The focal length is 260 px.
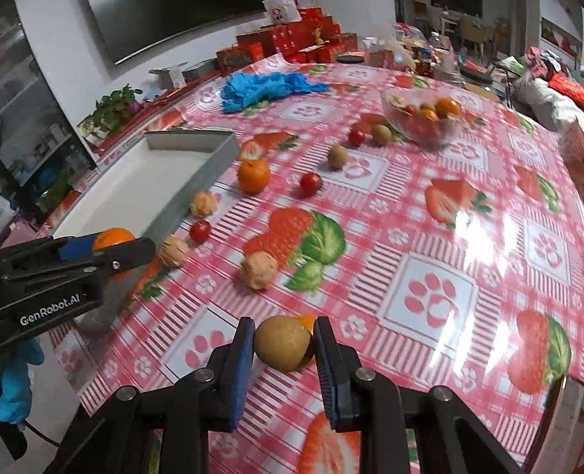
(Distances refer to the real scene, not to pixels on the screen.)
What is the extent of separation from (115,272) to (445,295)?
0.23 metres

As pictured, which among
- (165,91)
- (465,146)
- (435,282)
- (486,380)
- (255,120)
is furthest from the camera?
(165,91)

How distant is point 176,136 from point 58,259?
296mm

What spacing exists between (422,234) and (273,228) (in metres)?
0.14

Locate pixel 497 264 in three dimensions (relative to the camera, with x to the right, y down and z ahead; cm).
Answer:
(19.1, 2.0, 18.6)

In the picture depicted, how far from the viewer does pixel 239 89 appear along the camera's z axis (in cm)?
48.5

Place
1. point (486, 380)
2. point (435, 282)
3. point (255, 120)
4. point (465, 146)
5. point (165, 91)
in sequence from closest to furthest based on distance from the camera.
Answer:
1. point (486, 380)
2. point (435, 282)
3. point (465, 146)
4. point (255, 120)
5. point (165, 91)

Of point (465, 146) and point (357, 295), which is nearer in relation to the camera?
point (357, 295)

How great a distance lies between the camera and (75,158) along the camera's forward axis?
3.610 ft

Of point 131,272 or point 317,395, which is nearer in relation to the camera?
point 317,395

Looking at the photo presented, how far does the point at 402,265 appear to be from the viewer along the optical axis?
0.664 feet

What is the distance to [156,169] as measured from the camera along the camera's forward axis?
35.8 cm

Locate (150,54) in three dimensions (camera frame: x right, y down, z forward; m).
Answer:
(-1.024, -1.405, 1.393)

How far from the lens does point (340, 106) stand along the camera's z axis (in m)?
0.40

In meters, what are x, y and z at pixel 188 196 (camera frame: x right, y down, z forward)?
(-0.114, -0.047, 0.273)

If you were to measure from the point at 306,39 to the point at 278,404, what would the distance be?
8.869ft

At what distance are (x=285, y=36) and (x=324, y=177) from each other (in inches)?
83.28

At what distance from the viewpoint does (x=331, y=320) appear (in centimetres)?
18.4

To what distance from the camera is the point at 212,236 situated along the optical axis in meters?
0.25

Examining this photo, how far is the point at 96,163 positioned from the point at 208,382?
1692mm

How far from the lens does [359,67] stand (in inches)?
20.98

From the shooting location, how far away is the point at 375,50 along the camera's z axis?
2.176 feet

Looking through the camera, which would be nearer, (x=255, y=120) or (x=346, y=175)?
(x=346, y=175)
